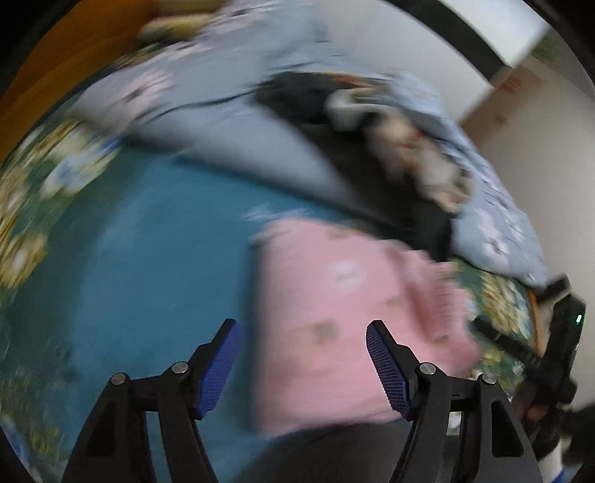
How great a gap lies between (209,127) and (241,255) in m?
0.244

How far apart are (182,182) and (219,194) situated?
72 mm

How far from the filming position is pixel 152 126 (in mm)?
290

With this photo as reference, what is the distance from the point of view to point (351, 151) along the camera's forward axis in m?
0.341

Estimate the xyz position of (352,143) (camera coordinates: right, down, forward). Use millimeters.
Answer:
(85, -194, 338)

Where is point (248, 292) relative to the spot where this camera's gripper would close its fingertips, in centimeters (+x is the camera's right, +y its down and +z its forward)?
(-7.1, 1.0, 17.1)

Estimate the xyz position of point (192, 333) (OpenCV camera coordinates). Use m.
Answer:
(-0.137, 0.093, 0.252)

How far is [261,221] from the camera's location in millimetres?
355

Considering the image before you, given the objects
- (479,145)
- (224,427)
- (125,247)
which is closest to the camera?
(224,427)

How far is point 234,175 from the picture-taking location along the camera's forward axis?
373 millimetres

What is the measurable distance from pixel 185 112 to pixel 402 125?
1.228 feet

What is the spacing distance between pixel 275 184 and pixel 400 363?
13.97 inches

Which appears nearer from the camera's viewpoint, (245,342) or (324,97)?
(245,342)

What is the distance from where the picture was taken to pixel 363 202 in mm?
351

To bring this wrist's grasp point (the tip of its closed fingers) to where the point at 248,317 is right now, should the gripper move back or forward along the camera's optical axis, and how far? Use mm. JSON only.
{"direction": "forward", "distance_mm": 157}

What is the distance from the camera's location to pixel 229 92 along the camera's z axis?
1.264 ft

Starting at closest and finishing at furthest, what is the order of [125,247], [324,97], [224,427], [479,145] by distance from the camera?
[224,427], [125,247], [324,97], [479,145]

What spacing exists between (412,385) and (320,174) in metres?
0.347

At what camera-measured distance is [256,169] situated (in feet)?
1.177

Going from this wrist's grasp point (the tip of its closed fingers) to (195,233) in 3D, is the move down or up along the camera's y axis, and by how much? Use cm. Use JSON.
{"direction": "up", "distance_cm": 7.4}

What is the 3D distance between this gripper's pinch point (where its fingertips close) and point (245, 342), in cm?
17.1

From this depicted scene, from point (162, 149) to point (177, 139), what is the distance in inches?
1.49

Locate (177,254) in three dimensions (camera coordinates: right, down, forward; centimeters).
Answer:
(-17.5, -0.7, 28.7)

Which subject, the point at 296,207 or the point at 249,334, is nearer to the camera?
the point at 249,334

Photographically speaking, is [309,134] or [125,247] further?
[309,134]

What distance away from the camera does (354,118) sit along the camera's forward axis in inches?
11.87

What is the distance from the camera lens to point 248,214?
13.88 inches
